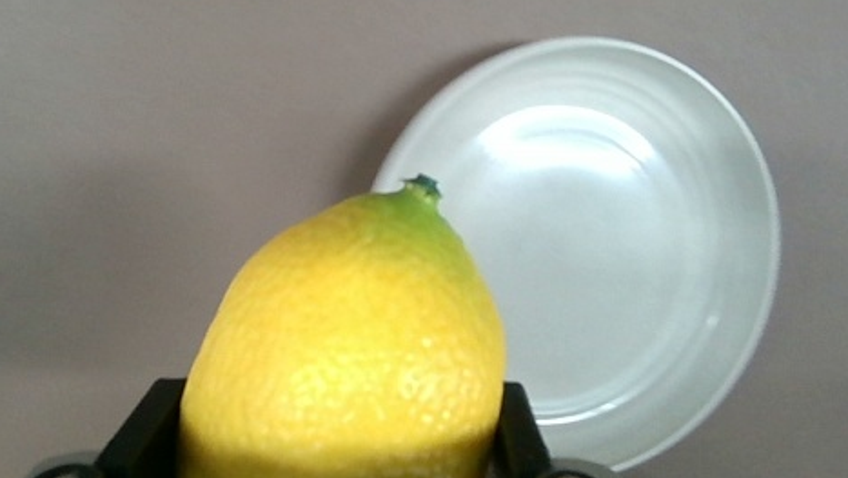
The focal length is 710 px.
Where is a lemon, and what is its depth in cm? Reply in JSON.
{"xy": [342, 398], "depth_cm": 12.4}
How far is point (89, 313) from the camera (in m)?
0.292
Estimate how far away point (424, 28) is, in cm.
30.6
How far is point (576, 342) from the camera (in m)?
0.326
